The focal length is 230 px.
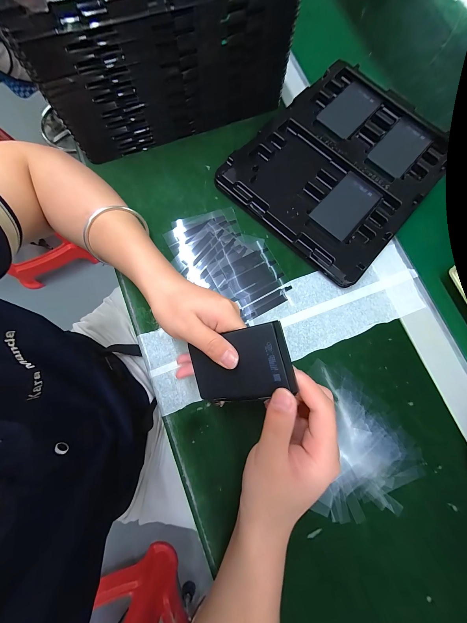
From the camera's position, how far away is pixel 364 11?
0.871m

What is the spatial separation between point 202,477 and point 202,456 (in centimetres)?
2.0

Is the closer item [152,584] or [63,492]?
[63,492]

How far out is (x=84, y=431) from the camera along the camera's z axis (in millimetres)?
242

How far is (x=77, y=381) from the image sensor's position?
0.840ft

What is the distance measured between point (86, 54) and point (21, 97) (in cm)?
93.8

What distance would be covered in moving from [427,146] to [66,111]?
1.469ft

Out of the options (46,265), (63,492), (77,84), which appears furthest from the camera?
(46,265)

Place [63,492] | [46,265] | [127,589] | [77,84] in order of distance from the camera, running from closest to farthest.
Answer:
[63,492]
[77,84]
[127,589]
[46,265]

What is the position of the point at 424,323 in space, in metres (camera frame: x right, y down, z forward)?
(0.230, 0.015, 0.273)

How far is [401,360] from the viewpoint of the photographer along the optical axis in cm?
26.5

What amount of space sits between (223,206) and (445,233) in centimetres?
35.4

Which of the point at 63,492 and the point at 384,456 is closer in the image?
the point at 63,492

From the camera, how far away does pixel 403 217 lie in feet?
0.938

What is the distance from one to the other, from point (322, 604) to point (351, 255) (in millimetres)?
348

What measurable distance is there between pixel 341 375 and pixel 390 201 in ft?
0.753

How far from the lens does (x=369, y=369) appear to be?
0.262 metres

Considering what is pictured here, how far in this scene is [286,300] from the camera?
10.87 inches

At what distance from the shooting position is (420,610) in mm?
220

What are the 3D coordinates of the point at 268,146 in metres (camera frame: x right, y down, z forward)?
(0.047, -0.219, 0.300)

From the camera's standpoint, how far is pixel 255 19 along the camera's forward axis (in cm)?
22.8

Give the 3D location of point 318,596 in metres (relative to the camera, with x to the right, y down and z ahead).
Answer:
(0.080, 0.268, 0.213)

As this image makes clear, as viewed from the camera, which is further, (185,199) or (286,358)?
(185,199)
